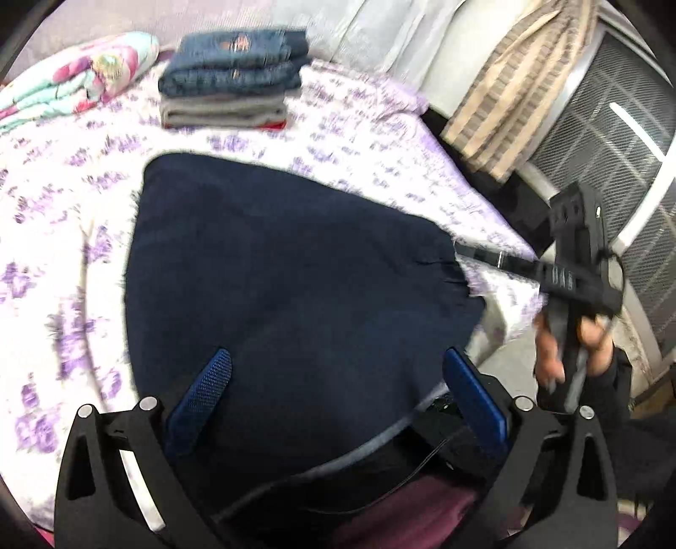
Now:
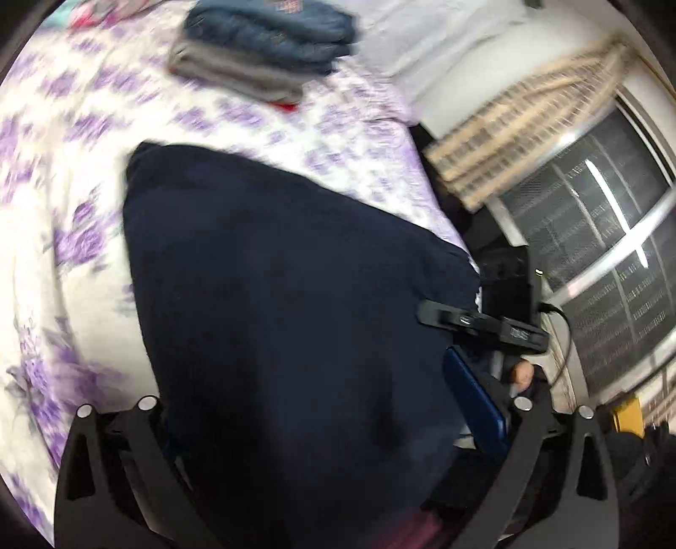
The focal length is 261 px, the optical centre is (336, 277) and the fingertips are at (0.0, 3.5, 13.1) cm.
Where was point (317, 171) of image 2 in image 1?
[306, 169]
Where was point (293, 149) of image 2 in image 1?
[283, 157]
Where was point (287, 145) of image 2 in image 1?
[276, 155]
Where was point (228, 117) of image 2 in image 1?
[220, 147]
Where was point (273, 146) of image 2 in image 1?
[261, 158]
